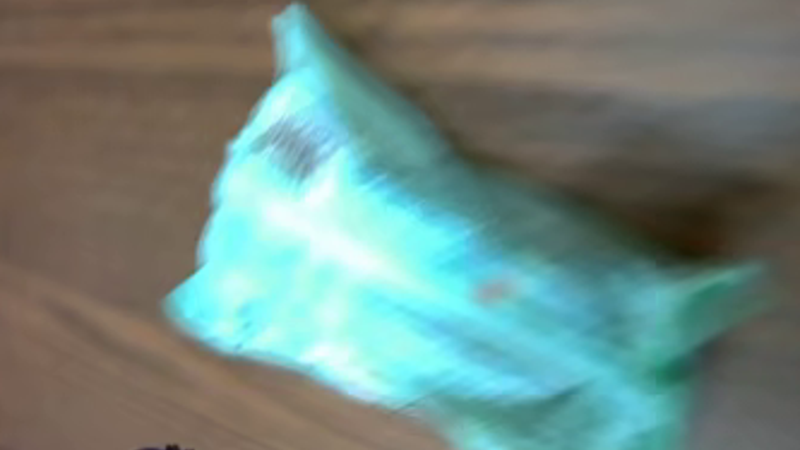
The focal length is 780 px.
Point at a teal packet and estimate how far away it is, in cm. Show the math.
Pixel: (339, 299)
Edges: (221, 173), (682, 437)
Size in pixels = √((682 - 221)² + (437 - 173)²) = 531 px
True size ≈ 13.5 cm
Depth = focal length · true size / size in pixels = 780 · 13.5 / 531 = 19.8 cm
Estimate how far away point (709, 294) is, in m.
0.167
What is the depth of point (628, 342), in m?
0.167
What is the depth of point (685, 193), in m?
0.166
